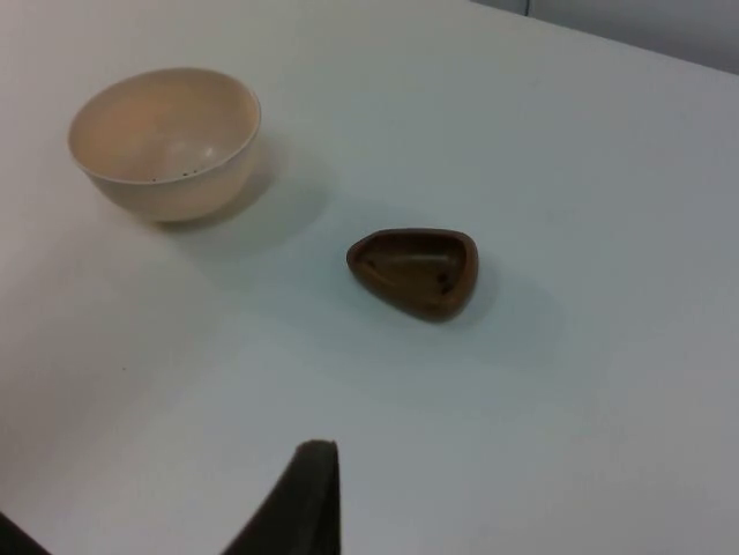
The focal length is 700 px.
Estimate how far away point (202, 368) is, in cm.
46.7
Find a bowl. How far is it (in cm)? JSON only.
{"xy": [163, 141], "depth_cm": 59.6}
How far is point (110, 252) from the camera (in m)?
0.542
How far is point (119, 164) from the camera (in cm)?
57.0
